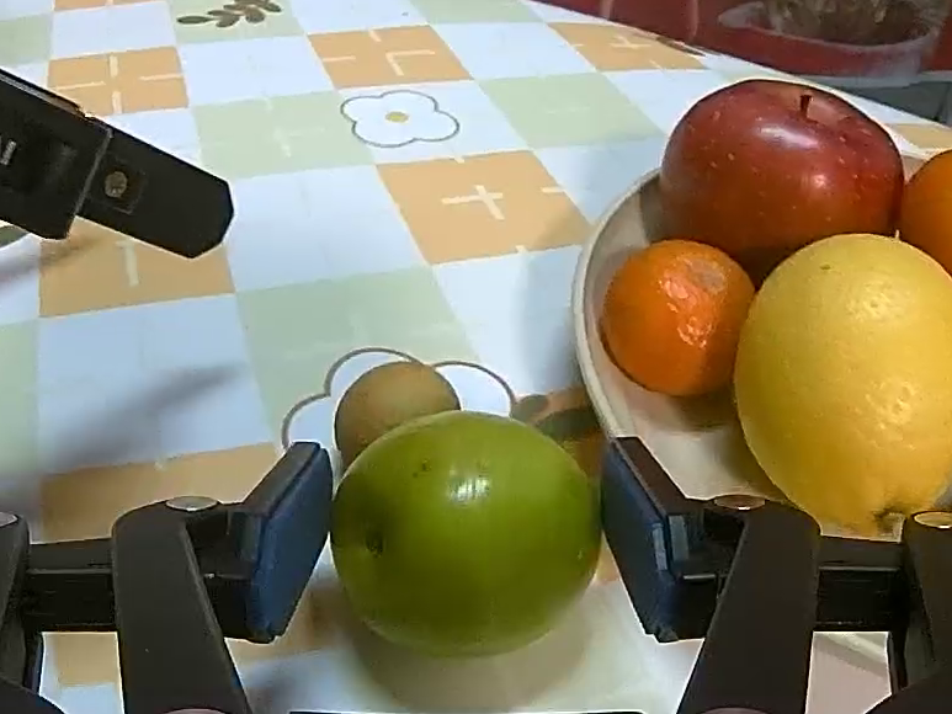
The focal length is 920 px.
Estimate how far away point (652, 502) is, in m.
0.111
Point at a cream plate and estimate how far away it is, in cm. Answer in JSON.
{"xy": [690, 433], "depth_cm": 21.1}
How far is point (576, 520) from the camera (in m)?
0.135
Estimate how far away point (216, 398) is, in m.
0.213
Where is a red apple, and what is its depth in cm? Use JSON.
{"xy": [771, 168], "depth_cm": 21.5}
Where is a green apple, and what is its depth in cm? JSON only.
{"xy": [463, 523], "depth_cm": 12.7}
